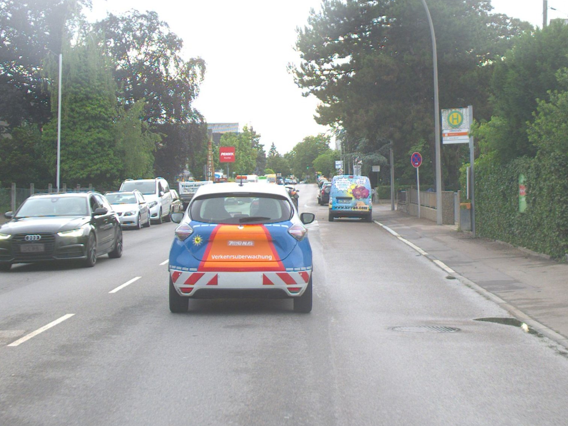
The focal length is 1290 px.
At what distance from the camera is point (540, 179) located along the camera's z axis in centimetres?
2628

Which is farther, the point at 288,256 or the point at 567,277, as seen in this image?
the point at 567,277

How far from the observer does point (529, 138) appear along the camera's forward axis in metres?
28.7

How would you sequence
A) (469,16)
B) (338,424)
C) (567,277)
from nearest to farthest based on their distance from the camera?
(338,424) → (567,277) → (469,16)

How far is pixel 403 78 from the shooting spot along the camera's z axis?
5503cm

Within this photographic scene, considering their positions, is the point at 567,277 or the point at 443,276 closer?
the point at 567,277

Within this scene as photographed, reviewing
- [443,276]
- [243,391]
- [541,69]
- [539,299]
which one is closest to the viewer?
[243,391]

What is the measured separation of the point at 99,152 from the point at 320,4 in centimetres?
1417

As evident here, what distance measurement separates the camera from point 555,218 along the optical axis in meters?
24.6

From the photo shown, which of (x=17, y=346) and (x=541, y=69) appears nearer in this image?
(x=17, y=346)

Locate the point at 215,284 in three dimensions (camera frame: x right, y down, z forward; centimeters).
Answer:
(-76, 79, 1435)

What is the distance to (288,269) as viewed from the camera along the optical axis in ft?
47.0

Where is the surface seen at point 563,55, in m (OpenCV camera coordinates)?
(5.49, -3.08, 25.32)

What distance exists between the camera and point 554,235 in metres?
24.7

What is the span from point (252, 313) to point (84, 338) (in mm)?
2772

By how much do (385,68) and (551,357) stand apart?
42.1 metres

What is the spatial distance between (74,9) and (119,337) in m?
68.9

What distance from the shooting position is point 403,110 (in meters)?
54.0

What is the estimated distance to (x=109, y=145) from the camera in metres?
62.3

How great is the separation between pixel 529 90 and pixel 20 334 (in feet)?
50.4

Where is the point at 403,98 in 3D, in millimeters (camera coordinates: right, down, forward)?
(5027, -4790, 54321)

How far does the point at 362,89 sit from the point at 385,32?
2.96 m

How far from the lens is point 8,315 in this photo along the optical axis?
1523cm
